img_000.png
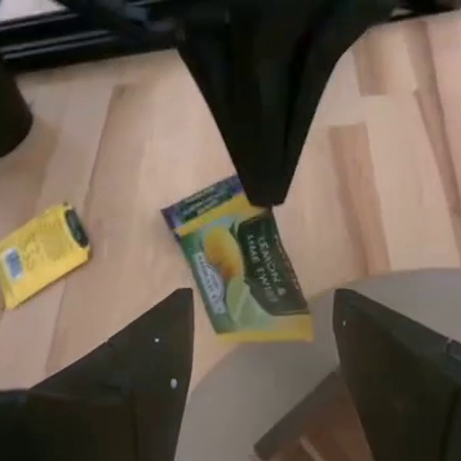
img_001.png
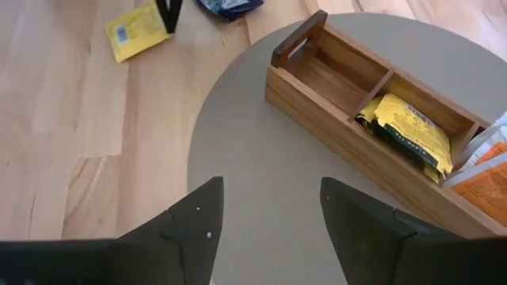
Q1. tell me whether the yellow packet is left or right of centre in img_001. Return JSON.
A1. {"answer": "right"}

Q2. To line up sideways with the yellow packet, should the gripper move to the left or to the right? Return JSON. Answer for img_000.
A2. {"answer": "left"}

